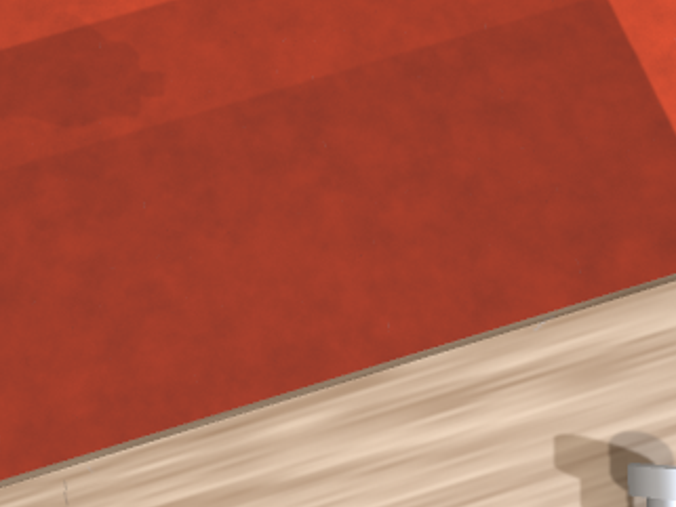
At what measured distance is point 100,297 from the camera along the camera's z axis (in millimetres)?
958

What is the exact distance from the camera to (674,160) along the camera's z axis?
108.6cm

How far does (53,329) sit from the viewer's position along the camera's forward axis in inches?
37.03

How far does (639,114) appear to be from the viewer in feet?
3.615

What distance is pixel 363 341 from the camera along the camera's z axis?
3.202 feet

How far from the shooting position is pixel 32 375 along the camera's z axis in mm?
921

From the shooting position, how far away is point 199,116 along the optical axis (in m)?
1.044

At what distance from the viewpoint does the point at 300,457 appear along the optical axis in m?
0.180

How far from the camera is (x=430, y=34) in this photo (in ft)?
3.646
